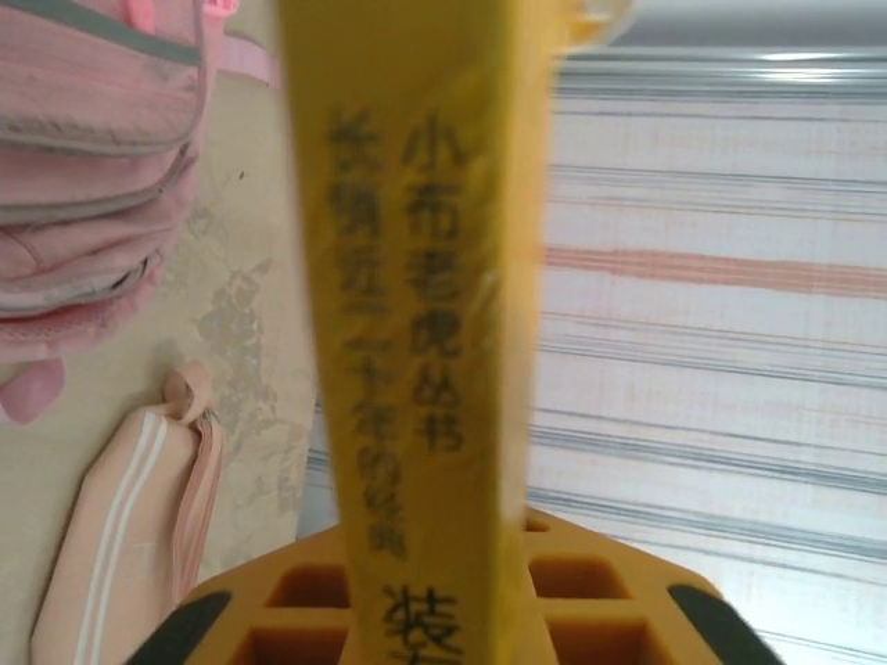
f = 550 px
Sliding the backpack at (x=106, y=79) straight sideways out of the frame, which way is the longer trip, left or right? Right.
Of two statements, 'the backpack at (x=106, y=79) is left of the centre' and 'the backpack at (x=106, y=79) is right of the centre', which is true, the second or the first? The first.
